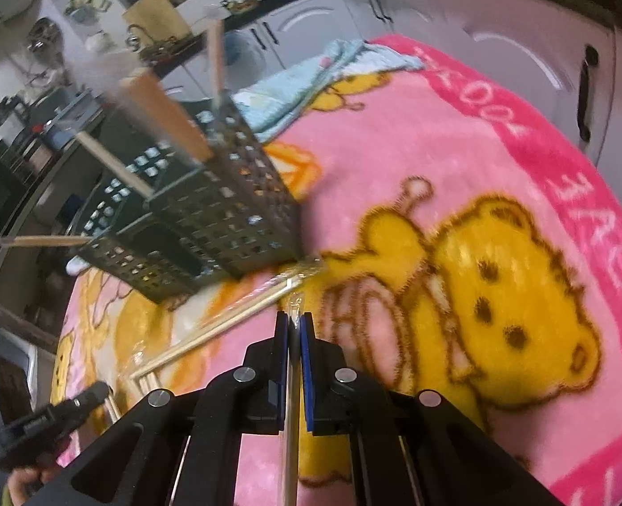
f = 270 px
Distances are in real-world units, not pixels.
Q1. Find the distance between the point at (447, 131) and the point at (254, 224).
A1. 7.8 inches

Q2. What is the depth value of the point at (354, 238)?
A2. 8.0 inches

Q3. Quick one: how much further out is the point at (160, 241) than the point at (334, 451)?
A3. 2.5 inches

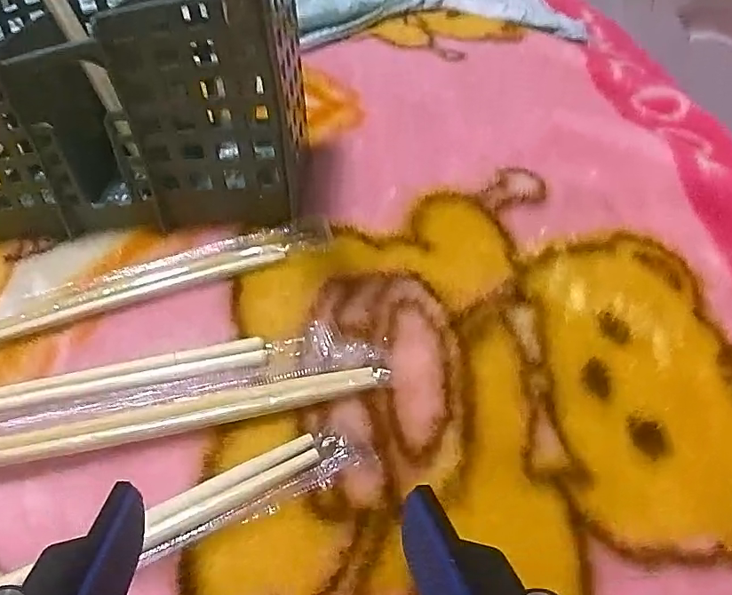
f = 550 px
Q4. Find the distance between the point at (363, 450) and the point at (584, 415).
A4. 3.0 inches

Q5. What is the depth value of the point at (274, 579)?
A5. 5.3 inches

Q6. Quick one: how much further out is the point at (14, 227) than the point at (673, 434)?
A6. 2.8 inches

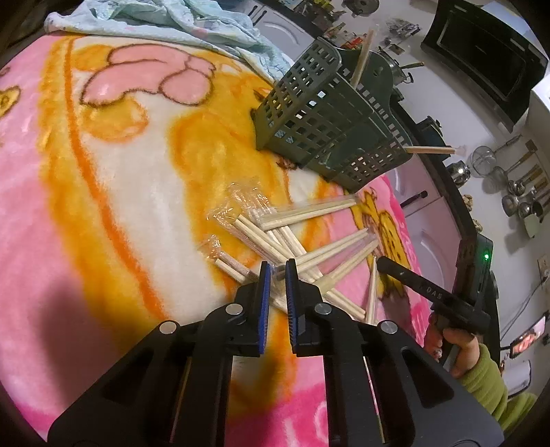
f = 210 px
Q7. Find the distance between the point at (142, 216) and the point at (312, 232).
A7. 5.7 inches

Q8. What is the depth value of the point at (312, 232)?
A8. 7.8 inches

